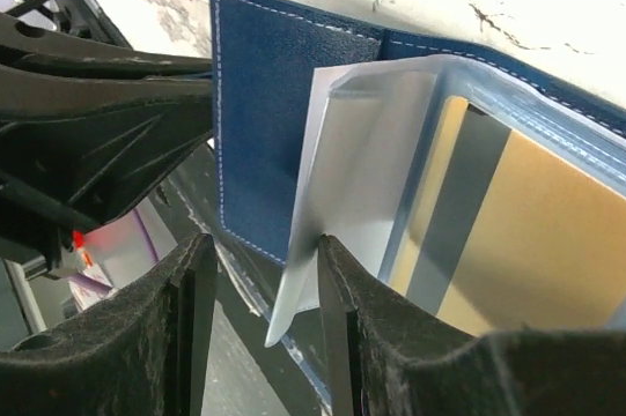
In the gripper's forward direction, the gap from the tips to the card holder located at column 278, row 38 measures 4 cm.
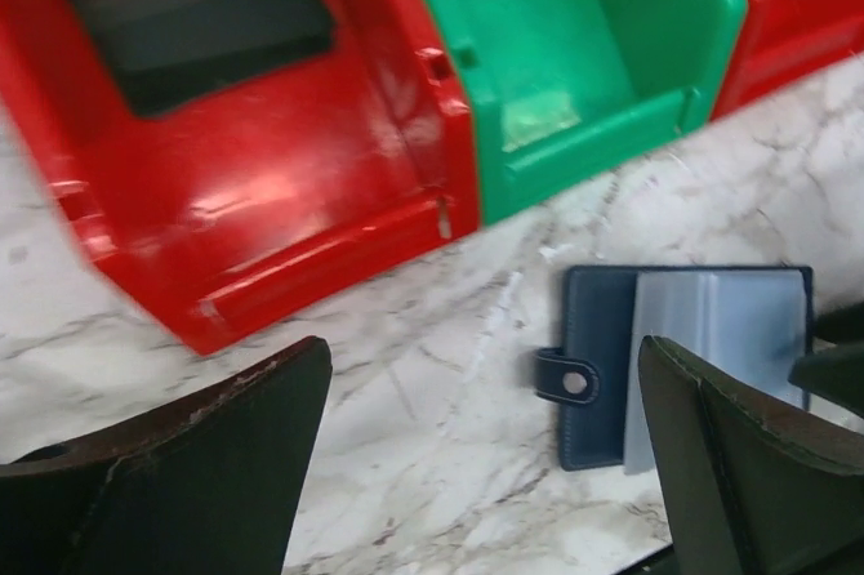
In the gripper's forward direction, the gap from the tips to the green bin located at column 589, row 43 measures 19 cm.
